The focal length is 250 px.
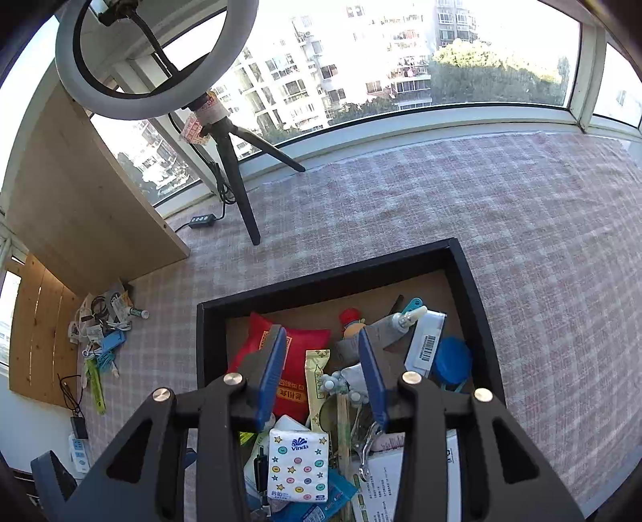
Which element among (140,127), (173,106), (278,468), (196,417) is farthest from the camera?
(140,127)

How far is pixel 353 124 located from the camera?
39.1 cm

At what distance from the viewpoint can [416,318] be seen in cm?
19.1

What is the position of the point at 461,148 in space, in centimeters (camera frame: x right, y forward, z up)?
(23.3, 33.2, 20.0)

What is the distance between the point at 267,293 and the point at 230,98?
0.331 meters

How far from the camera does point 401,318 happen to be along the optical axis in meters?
0.195

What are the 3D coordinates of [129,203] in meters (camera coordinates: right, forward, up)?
(-0.304, 0.293, 0.101)

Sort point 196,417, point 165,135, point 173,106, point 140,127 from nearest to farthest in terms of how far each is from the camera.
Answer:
point 196,417
point 173,106
point 165,135
point 140,127

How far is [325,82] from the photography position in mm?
326

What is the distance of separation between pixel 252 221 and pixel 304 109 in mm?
221

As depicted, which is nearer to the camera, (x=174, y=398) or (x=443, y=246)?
(x=174, y=398)

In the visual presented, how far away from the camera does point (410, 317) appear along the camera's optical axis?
194 mm

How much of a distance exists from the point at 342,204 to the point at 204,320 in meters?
0.245

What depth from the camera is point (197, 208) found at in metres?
0.453

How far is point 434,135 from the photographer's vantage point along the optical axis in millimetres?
358

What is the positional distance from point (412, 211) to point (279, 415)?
0.296m

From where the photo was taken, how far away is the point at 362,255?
12.01 inches

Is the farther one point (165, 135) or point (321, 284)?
point (165, 135)

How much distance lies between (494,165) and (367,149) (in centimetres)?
21.9

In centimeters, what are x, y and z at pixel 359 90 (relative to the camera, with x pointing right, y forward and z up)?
(6.4, 34.0, 30.1)

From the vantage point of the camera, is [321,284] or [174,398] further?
[321,284]

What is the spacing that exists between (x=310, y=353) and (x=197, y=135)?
29.7 cm

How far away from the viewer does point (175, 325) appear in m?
0.349
